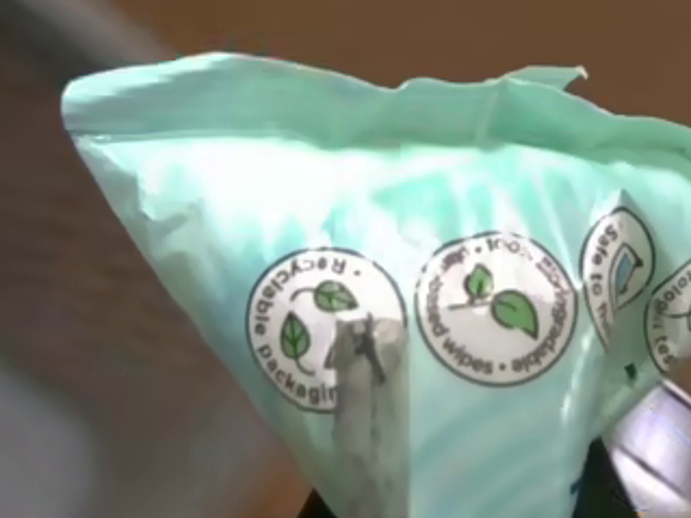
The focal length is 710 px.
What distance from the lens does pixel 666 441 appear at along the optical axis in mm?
607

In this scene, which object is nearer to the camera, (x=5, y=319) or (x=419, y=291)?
(x=419, y=291)

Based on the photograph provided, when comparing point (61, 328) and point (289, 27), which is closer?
point (61, 328)

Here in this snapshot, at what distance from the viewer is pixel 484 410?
6.9 centimetres

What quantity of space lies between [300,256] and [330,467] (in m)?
0.022

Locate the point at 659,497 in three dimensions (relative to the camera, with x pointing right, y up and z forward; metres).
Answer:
(0.273, -0.210, 0.590)

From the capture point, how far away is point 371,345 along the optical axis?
0.073 meters

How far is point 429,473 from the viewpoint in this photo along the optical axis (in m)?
0.070

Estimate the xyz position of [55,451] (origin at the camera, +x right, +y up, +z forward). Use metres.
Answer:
(-0.165, -0.111, 0.452)

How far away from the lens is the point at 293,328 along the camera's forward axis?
0.246ft

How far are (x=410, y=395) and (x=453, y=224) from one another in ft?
0.061

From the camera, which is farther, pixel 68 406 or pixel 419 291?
pixel 68 406

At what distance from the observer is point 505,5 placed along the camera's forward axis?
0.537 meters

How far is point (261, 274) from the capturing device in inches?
3.04

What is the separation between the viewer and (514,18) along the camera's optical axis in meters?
0.542

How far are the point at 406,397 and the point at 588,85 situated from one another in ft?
1.774

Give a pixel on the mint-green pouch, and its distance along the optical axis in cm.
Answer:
(471, 254), 7.3 cm

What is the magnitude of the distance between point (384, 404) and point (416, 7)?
55.0 centimetres
